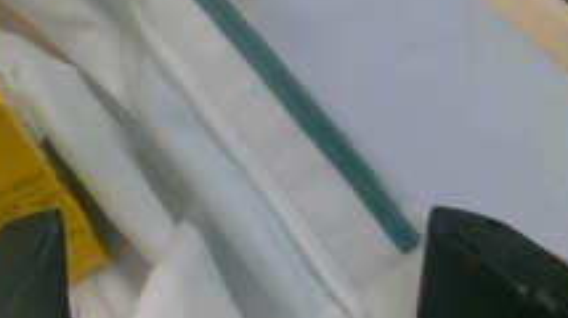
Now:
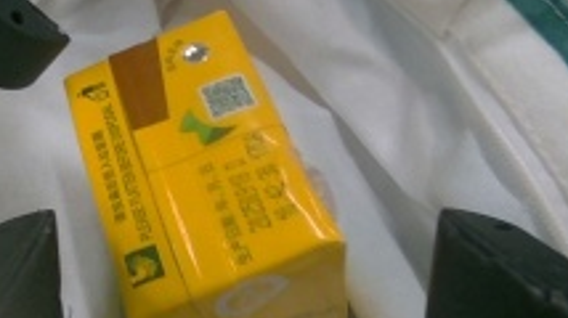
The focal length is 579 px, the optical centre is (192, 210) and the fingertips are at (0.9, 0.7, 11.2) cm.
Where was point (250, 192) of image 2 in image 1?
out of view
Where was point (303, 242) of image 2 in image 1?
out of view
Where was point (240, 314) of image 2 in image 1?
out of view
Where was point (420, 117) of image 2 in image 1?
[128, 56]
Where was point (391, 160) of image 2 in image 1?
[119, 93]
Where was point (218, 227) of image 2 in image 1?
out of view
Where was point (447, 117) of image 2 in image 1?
[139, 50]
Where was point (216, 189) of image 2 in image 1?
out of view
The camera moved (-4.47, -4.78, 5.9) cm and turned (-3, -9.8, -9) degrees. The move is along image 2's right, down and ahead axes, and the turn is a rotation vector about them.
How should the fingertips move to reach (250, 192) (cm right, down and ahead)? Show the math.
Same point in image 1: out of view, so can't triangulate
Depth by eye ≈ 10.6 cm
Right of the camera = (x - centre x) * depth / focal length = (250 - 192) * 10.6 / 579 = 1.1 cm
Down from the camera = (y - centre y) * depth / focal length = (192 - 210) * 10.6 / 579 = -0.3 cm
Offset = (right, down, depth) - fingertips = (1.1, -0.3, 10.6) - (0.9, 0.7, 11.2) = (0.2, -1.0, -0.6) cm
Between the fingers? maybe
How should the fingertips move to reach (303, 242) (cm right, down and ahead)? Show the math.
Same point in image 1: out of view, so can't triangulate
Depth by eye ≈ 10.0 cm
Right of the camera = (x - centre x) * depth / focal length = (303 - 192) * 10.0 / 579 = 1.9 cm
Down from the camera = (y - centre y) * depth / focal length = (242 - 210) * 10.0 / 579 = 0.6 cm
Offset = (right, down, depth) - fingertips = (1.9, 0.6, 10.0) - (0.9, 0.7, 11.2) = (1.0, -0.1, -1.2) cm
Between the fingers? yes
